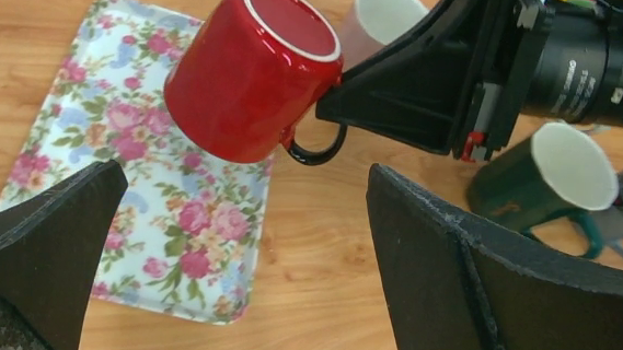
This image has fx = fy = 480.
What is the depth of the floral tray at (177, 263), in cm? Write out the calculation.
Real size ≈ 21.7 cm
Opposite edges: (35, 121), (265, 198)
Size in the image = √((265 − 35)² + (198 − 121)²) = 243 px
Depth = focal length × real size ÷ size in the image = 480 × 21.7 ÷ 243 = 42.9 cm
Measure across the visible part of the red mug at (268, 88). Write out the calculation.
Real size ≈ 10.7 cm
Opposite edges: (221, 157), (320, 14)
Size in the image = √((320 − 221)² + (157 − 14)²) = 174 px
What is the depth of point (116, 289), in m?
0.37
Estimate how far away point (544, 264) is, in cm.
7.4
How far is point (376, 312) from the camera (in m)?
0.42
